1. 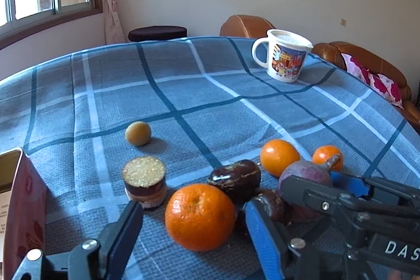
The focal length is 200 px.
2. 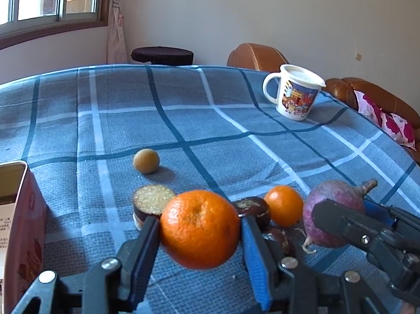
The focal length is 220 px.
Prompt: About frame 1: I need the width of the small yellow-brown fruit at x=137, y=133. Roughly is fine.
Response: Something like 3 cm.

